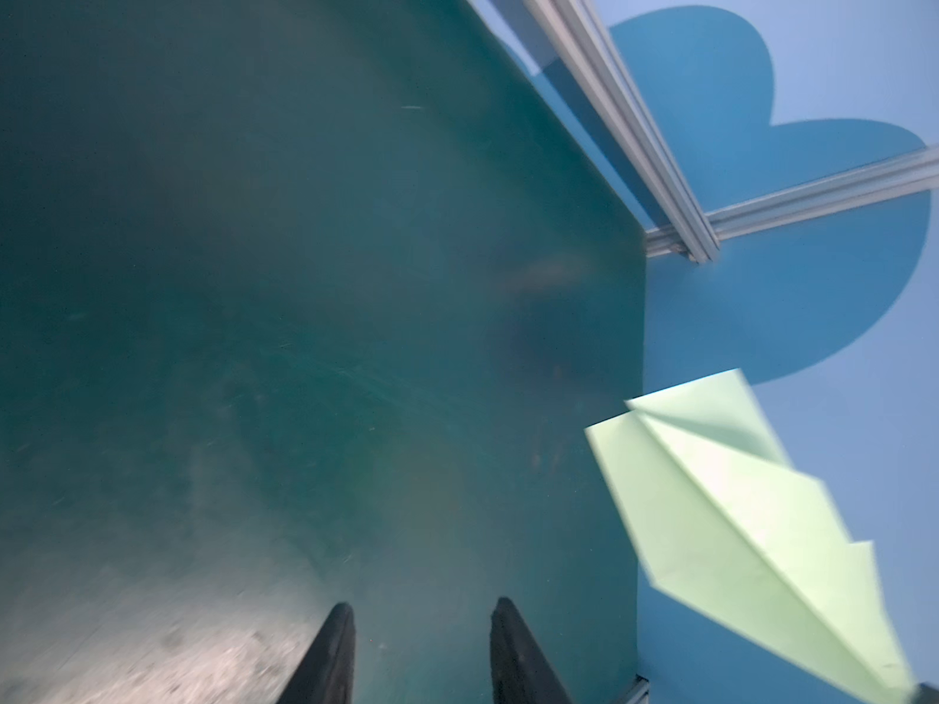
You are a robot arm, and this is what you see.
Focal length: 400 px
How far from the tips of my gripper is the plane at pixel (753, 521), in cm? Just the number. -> 22.3
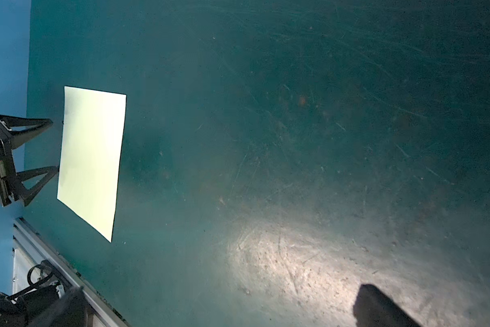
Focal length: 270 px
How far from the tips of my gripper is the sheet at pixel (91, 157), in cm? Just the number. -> 38.8
